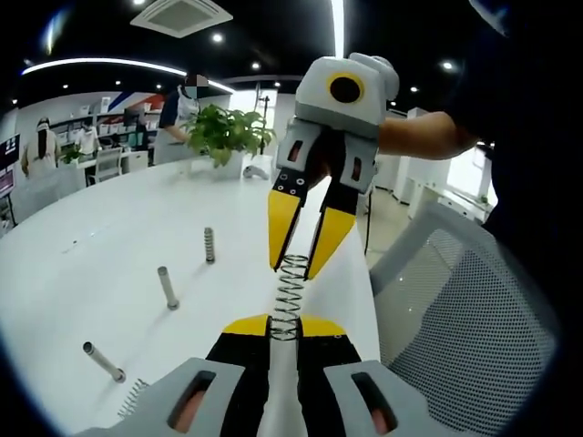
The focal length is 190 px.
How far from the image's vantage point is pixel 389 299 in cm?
26.8

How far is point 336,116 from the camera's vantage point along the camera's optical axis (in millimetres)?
139

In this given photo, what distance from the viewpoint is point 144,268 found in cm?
23.1

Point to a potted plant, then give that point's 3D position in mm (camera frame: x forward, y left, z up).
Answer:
(223,135), at (685, 264, 369)

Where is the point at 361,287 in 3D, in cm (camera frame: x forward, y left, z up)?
(26.5, -10.8, -9.1)

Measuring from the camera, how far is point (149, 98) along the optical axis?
3275 mm

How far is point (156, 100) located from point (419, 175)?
700.9 centimetres

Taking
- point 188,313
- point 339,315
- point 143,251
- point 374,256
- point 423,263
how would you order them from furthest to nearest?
1. point 374,256
2. point 143,251
3. point 423,263
4. point 339,315
5. point 188,313

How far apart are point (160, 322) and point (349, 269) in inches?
11.20

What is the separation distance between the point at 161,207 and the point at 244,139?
0.441 m

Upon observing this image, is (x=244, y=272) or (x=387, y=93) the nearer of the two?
(x=387, y=93)

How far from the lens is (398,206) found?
4126mm

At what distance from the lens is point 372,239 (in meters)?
2.326

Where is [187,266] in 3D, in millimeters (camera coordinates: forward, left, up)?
(258, 154, -60)

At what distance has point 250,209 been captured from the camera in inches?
19.30

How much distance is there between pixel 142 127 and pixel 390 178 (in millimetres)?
6069

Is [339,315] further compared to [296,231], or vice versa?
[296,231]

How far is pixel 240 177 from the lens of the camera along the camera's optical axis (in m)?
0.838
